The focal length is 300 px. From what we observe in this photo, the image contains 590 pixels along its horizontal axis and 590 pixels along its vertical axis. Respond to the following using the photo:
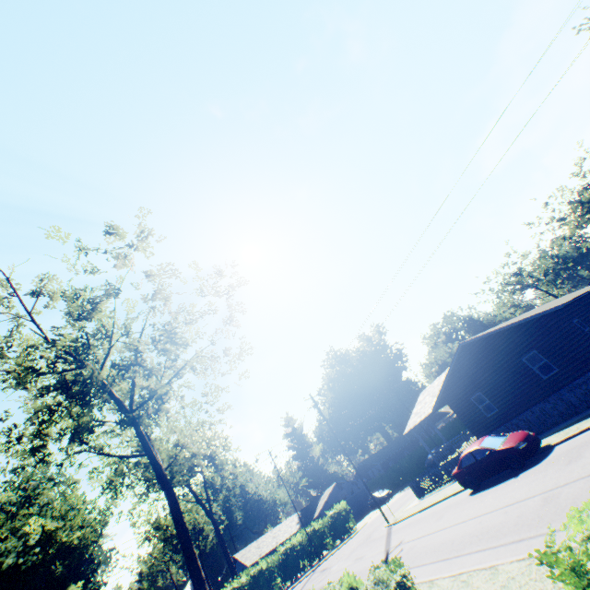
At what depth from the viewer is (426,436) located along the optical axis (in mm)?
59875

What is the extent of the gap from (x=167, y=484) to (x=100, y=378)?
23.4 feet

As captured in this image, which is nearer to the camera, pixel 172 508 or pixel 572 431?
pixel 572 431

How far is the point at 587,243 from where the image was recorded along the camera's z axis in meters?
56.3

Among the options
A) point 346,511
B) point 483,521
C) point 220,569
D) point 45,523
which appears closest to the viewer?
point 483,521

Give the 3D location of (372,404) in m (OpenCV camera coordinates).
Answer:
(18.22, 25.55, 69.00)

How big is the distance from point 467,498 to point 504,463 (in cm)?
285

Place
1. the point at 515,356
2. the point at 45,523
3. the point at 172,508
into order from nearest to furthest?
the point at 172,508
the point at 515,356
the point at 45,523

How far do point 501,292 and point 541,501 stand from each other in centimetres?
7160

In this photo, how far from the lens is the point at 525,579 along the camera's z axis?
247 inches

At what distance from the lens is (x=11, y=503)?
47.8 meters

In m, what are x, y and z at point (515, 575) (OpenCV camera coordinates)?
(4.93, 6.27, 6.59)

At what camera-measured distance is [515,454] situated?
1389 cm

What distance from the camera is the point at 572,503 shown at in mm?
7988

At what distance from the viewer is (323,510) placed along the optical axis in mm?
44531

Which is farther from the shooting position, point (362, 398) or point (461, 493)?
point (362, 398)

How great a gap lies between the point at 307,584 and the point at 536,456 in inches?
838

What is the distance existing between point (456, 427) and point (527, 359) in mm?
30197

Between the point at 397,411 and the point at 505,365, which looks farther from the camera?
the point at 397,411

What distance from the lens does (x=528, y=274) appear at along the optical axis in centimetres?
6306

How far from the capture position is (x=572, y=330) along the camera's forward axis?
58.2ft

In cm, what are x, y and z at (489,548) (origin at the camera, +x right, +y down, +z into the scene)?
(582, 762, 885)

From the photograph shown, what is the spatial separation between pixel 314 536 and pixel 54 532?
43688mm
